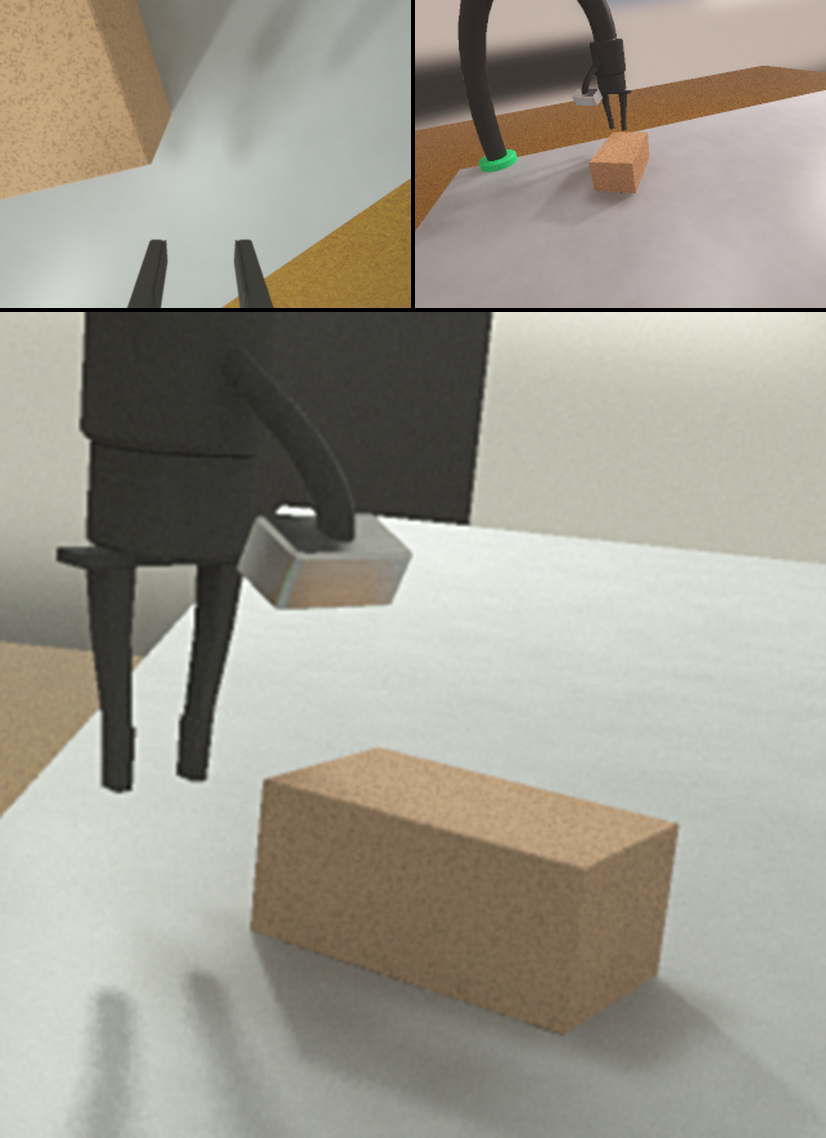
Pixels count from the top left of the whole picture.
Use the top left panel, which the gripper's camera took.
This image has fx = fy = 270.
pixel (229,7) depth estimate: 13 cm
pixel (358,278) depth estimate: 134 cm
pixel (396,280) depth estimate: 135 cm
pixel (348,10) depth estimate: 13 cm
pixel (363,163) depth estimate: 16 cm
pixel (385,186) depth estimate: 16 cm
